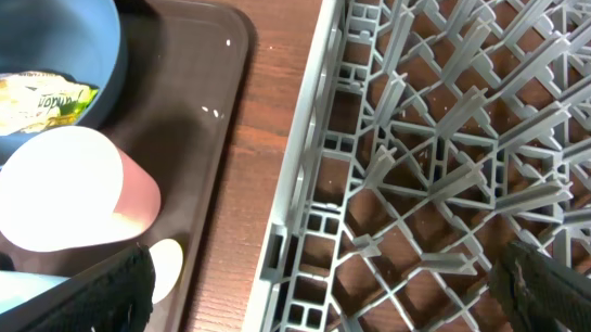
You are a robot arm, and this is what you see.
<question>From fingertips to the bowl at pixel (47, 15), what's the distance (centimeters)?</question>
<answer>39.6cm</answer>
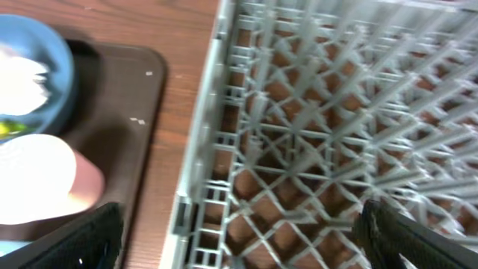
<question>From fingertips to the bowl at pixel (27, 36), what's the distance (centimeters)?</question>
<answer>39.1cm</answer>
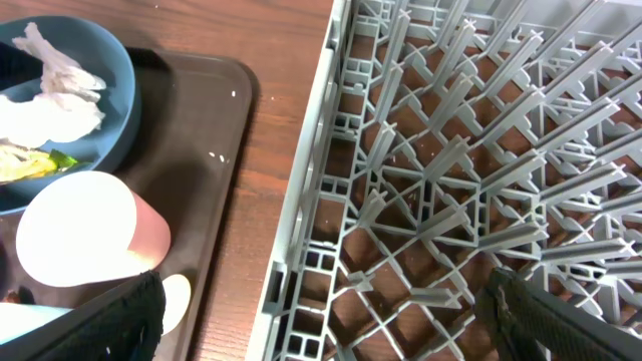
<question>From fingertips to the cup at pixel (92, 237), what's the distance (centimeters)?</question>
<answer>18.5cm</answer>
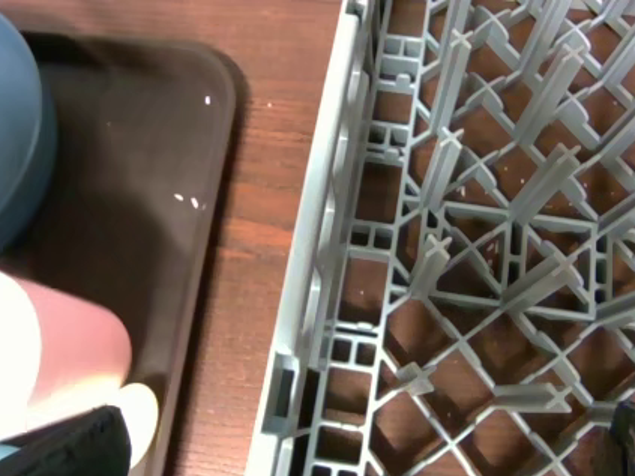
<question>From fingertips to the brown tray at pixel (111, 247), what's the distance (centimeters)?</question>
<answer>26.1cm</answer>
